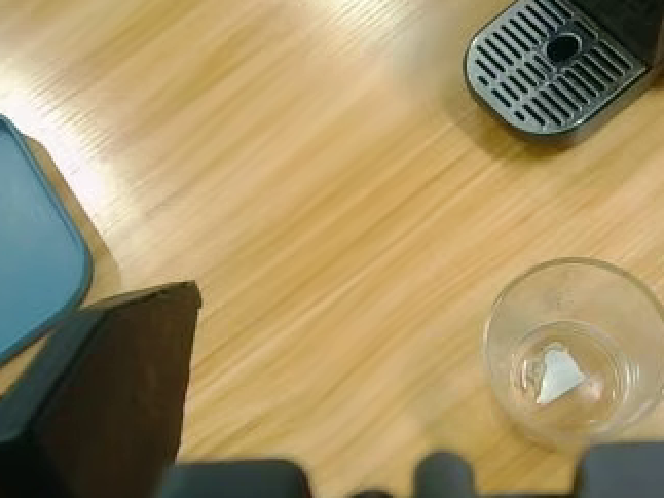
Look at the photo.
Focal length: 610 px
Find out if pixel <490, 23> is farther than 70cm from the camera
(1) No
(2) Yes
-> 1
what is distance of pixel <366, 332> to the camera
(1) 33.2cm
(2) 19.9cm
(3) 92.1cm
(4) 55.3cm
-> 1
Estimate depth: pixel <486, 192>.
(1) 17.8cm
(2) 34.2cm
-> 2
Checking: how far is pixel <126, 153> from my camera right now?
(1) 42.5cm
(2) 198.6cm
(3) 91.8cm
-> 1
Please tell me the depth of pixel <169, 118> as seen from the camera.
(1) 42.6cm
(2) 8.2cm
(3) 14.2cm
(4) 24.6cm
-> 1
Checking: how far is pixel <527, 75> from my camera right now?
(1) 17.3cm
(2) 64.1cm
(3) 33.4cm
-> 3
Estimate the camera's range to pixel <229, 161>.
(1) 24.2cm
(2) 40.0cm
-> 2
